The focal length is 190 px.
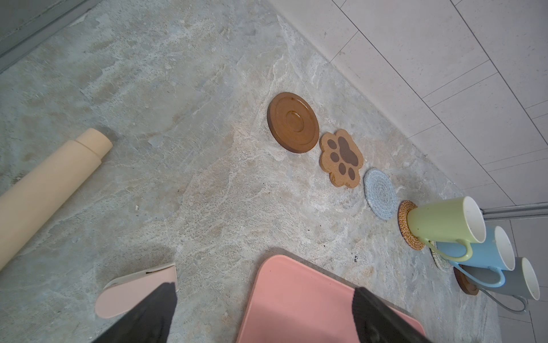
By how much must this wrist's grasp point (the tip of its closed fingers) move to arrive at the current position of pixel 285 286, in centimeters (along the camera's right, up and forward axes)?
(2.6, -9.0, 17.4)

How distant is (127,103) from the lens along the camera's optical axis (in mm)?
237

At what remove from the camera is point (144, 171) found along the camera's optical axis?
0.744 ft

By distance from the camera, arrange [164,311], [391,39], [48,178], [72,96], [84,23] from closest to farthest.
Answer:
[164,311]
[48,178]
[72,96]
[84,23]
[391,39]

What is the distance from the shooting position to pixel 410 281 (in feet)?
1.33

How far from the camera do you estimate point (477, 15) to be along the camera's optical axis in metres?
0.35

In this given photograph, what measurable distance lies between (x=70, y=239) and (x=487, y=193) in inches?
42.47

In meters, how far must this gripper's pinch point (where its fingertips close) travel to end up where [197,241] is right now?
0.16

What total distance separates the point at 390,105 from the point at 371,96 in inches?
2.32

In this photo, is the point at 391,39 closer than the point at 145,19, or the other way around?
the point at 145,19

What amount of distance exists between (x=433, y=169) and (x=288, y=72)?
1.798 ft

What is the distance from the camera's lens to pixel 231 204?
0.27m

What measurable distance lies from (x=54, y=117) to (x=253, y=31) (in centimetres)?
33.3

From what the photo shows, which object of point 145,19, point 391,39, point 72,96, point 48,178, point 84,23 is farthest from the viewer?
point 391,39

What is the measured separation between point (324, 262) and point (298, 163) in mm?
160

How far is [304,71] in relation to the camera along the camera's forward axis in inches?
16.24

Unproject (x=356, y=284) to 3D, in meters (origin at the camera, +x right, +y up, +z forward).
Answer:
(0.155, -0.172, 0.332)

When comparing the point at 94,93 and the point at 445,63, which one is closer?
the point at 94,93

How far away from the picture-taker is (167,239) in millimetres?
220

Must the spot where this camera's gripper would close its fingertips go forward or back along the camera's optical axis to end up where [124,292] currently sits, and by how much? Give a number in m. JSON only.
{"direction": "forward", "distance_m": 0.070}

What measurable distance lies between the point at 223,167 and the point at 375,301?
23.0cm

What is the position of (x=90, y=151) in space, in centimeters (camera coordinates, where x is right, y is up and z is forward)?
(-17.2, 2.6, 18.7)

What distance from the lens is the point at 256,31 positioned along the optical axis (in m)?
0.37

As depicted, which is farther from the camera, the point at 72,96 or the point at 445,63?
the point at 445,63

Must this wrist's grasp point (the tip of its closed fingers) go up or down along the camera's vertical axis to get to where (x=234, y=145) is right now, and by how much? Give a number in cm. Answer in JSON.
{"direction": "up", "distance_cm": 9.7}

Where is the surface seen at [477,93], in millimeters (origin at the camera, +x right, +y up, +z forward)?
(495, 188, 450)

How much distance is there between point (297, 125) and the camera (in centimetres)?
35.6
